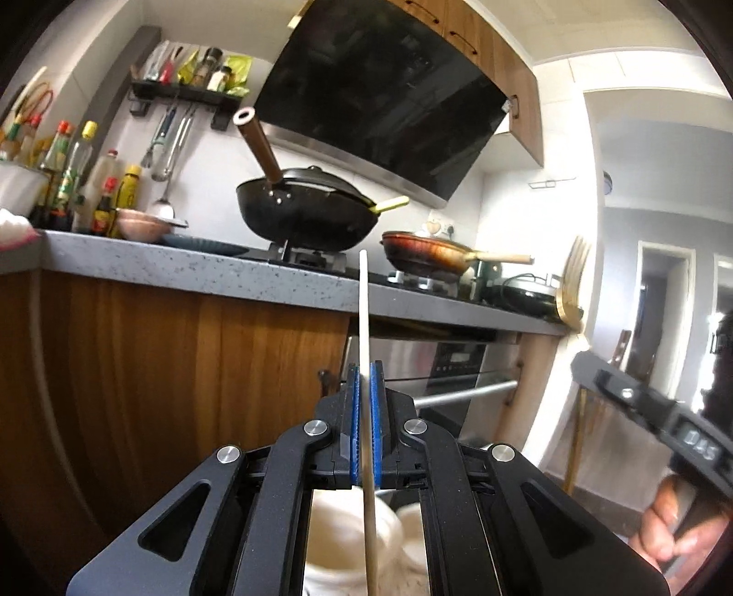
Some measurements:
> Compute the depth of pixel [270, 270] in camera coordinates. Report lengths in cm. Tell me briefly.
31.5 centimetres from the camera.
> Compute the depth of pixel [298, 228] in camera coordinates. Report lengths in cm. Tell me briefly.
55.4 centimetres from the camera.
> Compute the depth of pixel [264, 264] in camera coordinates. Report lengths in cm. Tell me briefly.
31.2 centimetres from the camera.
